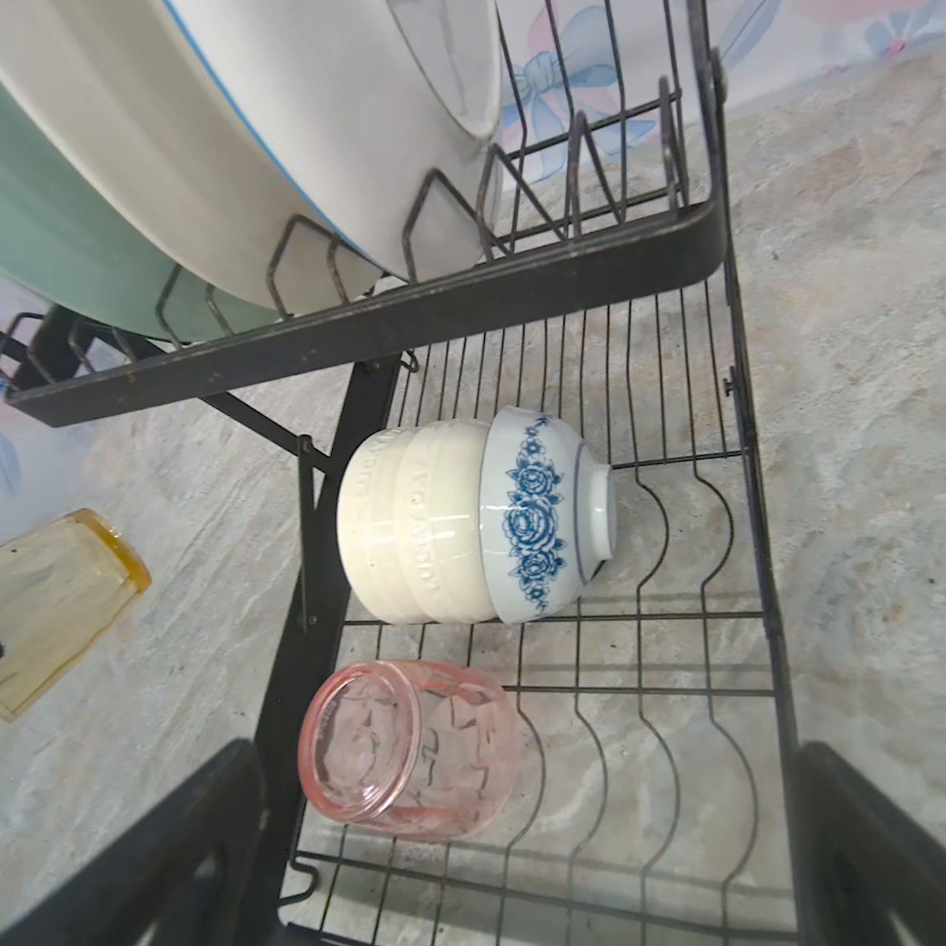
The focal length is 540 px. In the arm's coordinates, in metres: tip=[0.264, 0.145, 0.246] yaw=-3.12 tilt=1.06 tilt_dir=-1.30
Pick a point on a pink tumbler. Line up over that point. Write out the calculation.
Pink tumbler: pixel (413, 738)
Going straight down, the gripper lands at: (703, 796)
Offset right in the picture ≈ -0.102 m
Offset up in the picture ≈ 0.020 m
Picture right, in the arm's axes = (cos(yaw), sin(yaw)) = (cos(-3.12), sin(-3.12)) = (-1.000, -0.022)
Picture up, in the arm's axes = (-sin(yaw), cos(yaw)) = (0.022, -1.000)
Move = offset right × picture right + offset up × picture up = -0.102 × (-1.000, -0.022) + 0.020 × (0.022, -1.000) = (0.102, -0.018) m
New position = tip + move = (0.264, 0.145) + (0.102, -0.018) = (0.366, 0.127) m
Distance to move = √(0.102² + (-0.018)²) = 0.104 m
Lined up before moving (within 0.02 m)? 0.104 ≥ 0.02, so no
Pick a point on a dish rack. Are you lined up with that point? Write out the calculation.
Dish rack: pixel (677, 829)
Going straight down, the gripper lands at: (703, 796)
Offset right in the picture ≈ -0.015 m
Offset up in the picture ≈ -0.014 m
Picture right, in the arm's axes = (cos(yaw), sin(yaw)) = (cos(-3.12), sin(-3.12)) = (-1.000, -0.022)
Picture up, in the arm's axes = (-sin(yaw), cos(yaw)) = (0.022, -1.000)
Move = offset right × picture right + offset up × picture up = -0.015 × (-1.000, -0.022) + (-0.014) × (0.022, -1.000) = (0.015, 0.014) m
New position = tip + move = (0.264, 0.145) + (0.015, 0.014) = (0.279, 0.159) m
Distance to move = √(0.015² + 0.014²) = 0.021 m
Lined up (within 0.02 m)? 0.021 ≥ 0.02, so no
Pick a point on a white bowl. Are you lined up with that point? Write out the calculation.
White bowl: pixel (547, 492)
Going straight down, the gripper lands at: (703, 796)
Offset right in the picture ≈ -0.037 m
Offset up in the picture ≈ 0.118 m
Picture right, in the arm's axes = (cos(yaw), sin(yaw)) = (cos(-3.12), sin(-3.12)) = (-1.000, -0.022)
Picture up, in the arm's axes = (-sin(yaw), cos(yaw)) = (0.022, -1.000)
Move = offset right × picture right + offset up × picture up = -0.037 × (-1.000, -0.022) + 0.118 × (0.022, -1.000) = (0.040, -0.117) m
New position = tip + move = (0.264, 0.145) + (0.040, -0.117) = (0.304, 0.028) m
Distance to move = √(0.040² + (-0.117)²) = 0.124 m
Lined up (within 0.02 m)? 0.124 ≥ 0.02, so no
